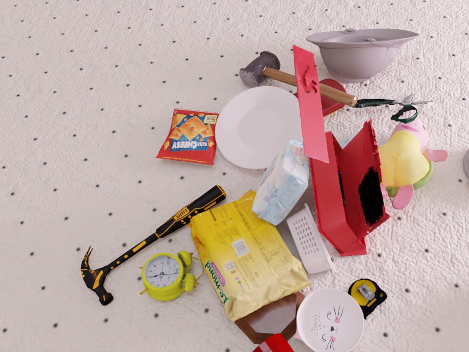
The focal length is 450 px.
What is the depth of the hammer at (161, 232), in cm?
90.1
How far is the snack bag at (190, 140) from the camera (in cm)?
102.3
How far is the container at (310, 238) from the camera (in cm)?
85.4
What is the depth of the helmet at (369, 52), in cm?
108.9
